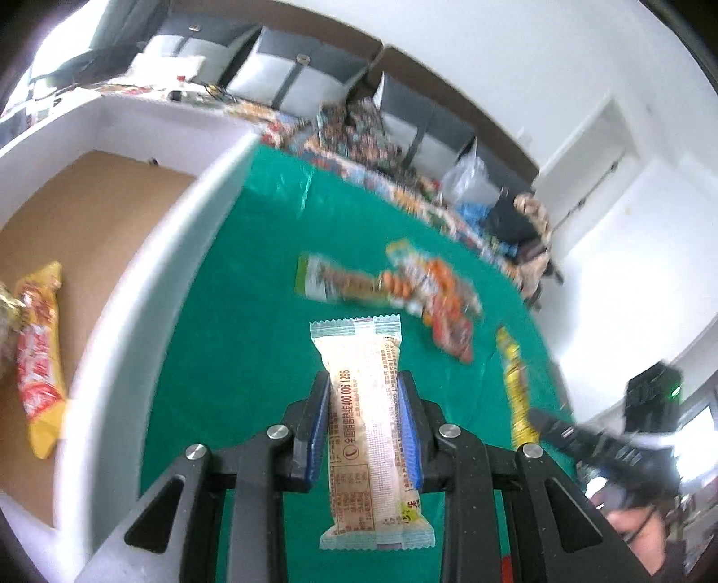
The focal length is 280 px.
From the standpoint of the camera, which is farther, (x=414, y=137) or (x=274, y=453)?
(x=414, y=137)

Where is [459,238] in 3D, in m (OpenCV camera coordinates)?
(0.405, -0.288, 1.091)

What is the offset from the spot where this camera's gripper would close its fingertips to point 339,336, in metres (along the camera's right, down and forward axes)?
(-0.011, -0.020, 0.004)

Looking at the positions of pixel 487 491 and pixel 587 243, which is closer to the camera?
pixel 487 491

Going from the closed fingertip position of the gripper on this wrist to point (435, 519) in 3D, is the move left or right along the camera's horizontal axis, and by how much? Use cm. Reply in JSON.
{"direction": "right", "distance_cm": 7.5}

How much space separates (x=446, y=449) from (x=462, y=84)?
70.86 inches

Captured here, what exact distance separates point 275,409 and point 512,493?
7.86 inches

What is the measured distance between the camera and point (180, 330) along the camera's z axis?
8.30 inches

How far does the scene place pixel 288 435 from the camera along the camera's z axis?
0.253ft

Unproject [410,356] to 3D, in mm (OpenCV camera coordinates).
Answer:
(62, 64, 353)

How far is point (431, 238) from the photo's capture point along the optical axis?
0.668 m

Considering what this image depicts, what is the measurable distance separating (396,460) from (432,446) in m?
0.027

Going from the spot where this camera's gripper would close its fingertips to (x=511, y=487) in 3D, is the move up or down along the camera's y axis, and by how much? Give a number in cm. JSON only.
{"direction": "down", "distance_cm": 1.9}

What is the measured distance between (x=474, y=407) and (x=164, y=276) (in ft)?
1.276

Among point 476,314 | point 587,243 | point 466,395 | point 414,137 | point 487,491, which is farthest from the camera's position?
point 587,243

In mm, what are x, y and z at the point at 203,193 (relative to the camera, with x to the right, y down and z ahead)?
(-126, -90, 182)

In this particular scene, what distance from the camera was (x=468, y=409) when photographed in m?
0.348

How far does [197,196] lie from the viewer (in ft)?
0.586

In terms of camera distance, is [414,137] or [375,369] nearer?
[375,369]

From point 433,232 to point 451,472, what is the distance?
2.328ft

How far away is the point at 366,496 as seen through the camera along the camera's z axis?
8.6cm

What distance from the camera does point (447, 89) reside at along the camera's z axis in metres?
1.131

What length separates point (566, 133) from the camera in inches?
51.59

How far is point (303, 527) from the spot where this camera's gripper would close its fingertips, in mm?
145

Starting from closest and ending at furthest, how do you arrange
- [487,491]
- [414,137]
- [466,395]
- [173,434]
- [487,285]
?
[487,491], [173,434], [466,395], [487,285], [414,137]

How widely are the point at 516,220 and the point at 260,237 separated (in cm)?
148.0

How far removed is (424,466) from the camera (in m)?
0.068
